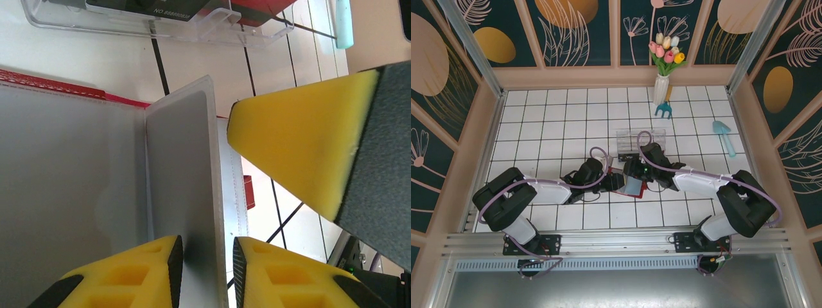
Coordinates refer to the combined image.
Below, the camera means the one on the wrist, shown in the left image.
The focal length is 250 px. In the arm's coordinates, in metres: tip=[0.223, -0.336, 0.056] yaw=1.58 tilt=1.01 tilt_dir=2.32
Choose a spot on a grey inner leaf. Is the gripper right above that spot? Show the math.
Grey inner leaf: at (187, 193)
Spot straight below the gripper: (207, 248)
Gap right in the picture ~ -0.004 m
Gap up in the picture ~ 0.020 m
Picture right, in the arm's axes = (cos(yaw), sin(yaw)) = (cos(1.58), sin(1.58)) = (-0.009, 1.000)
Picture up, in the arm's axes = (-sin(yaw), cos(yaw)) = (-1.000, -0.009)
Move = gap right * picture right + gap up * picture up = -0.004 * (-0.009, 1.000) + 0.020 * (-1.000, -0.009) = (-0.020, -0.004) m
New position = tip + move = (0.223, -0.336) + (-0.020, -0.004) = (0.203, -0.340) m
Length of the move = sqrt((-0.020)**2 + (-0.004)**2) = 0.02040 m
Lined up (within 0.02 m)? 0.02040 >= 0.02, so no
